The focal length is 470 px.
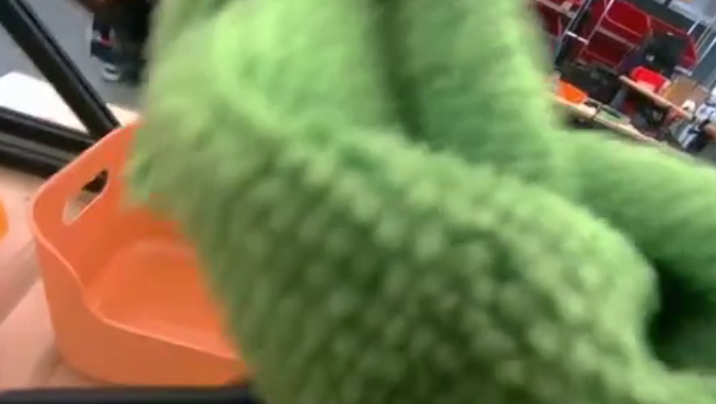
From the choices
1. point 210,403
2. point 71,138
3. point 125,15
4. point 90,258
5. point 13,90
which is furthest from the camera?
point 13,90

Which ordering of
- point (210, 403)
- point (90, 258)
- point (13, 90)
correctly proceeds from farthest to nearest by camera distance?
point (13, 90)
point (90, 258)
point (210, 403)

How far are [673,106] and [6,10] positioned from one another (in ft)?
11.857

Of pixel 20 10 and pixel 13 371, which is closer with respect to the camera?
pixel 13 371

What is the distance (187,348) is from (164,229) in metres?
0.171

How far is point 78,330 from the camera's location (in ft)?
0.931

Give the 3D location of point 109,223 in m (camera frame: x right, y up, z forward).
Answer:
(-0.189, -0.017, 0.367)

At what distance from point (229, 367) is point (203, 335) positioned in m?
0.098

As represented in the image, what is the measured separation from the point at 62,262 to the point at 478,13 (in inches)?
10.22

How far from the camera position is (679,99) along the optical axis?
10.315 feet

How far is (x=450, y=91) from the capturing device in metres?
0.064

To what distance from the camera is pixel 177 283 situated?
1.313 ft

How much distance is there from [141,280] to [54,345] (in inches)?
3.09

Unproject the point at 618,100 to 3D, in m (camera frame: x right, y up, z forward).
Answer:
(1.969, 0.766, 3.425)

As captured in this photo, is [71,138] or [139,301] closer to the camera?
[139,301]

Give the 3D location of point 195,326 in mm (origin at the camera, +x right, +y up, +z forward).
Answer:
(-127, -98, 374)

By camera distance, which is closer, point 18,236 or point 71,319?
point 71,319

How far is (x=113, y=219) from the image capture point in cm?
36.9

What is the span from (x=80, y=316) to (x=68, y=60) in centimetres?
25.0

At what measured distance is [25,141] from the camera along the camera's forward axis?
0.465 metres

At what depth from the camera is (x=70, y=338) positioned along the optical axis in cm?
29.4

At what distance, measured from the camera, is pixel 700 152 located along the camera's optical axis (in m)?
2.882

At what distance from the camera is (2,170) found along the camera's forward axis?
43.8cm
